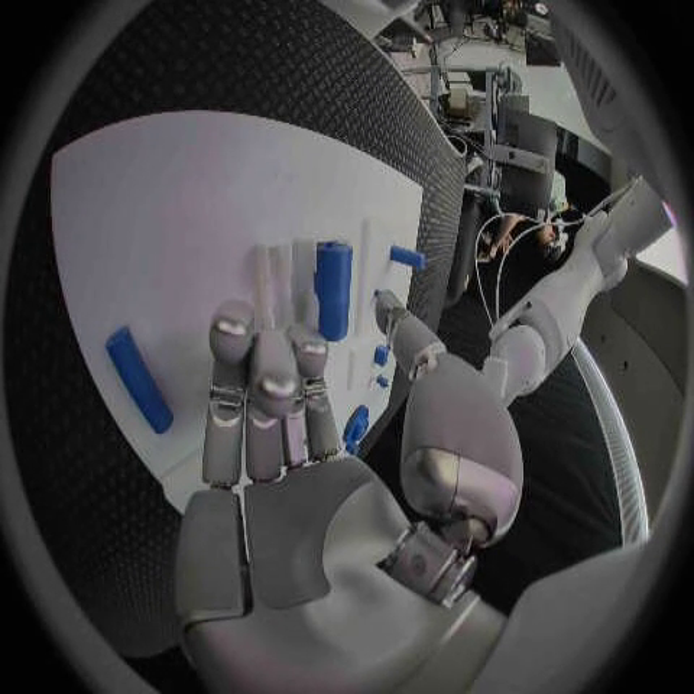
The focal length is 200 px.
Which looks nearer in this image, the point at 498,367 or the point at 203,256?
the point at 203,256

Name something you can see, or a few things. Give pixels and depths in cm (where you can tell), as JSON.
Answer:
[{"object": "blue bar", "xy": [138, 379]}, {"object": "blue cylinder", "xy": [334, 286], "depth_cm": 13.5}]

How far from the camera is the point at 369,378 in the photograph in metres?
0.30

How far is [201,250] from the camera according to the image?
0.09m

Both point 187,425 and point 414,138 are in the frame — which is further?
point 414,138

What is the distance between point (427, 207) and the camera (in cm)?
29.7

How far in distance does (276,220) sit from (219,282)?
0.162ft

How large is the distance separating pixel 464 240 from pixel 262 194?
4.879 feet

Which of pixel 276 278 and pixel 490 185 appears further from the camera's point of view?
pixel 490 185

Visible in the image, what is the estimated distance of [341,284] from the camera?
0.14m

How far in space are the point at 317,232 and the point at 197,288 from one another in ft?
0.30

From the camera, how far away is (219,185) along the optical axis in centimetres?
7.9

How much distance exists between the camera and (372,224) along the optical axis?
184mm

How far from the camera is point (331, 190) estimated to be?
13.8 cm

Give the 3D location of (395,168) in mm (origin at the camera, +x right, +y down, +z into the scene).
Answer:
(66, -176, 197)

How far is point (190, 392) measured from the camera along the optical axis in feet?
0.33

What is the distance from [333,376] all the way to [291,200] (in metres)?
0.16

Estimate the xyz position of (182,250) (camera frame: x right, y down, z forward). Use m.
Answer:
(-0.083, -0.040, 0.077)
